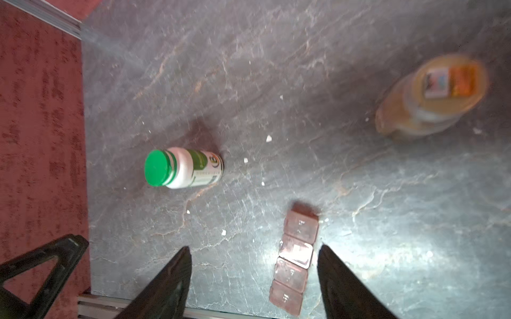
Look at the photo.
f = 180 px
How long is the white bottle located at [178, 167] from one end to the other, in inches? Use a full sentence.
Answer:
The longest measurement of the white bottle located at [178, 167] is around 4.3 in.
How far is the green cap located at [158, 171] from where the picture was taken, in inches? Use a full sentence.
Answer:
From the viewpoint of this photo, the green cap located at [158, 171] is 8.2 in away.
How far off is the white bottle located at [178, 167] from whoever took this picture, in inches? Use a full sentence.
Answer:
In camera coordinates, the white bottle located at [178, 167] has a depth of 8.4 in.
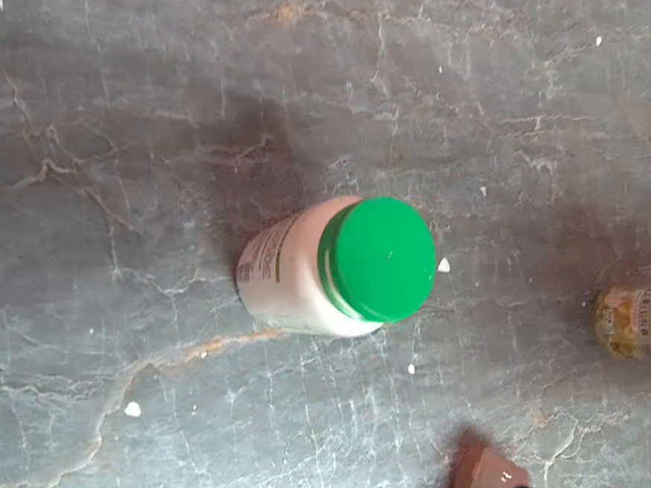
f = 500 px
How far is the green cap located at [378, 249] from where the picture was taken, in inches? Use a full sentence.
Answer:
From the viewpoint of this photo, the green cap located at [378, 249] is 6.6 in away.
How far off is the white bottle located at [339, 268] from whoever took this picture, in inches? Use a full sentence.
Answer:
In camera coordinates, the white bottle located at [339, 268] has a depth of 6.4 in.
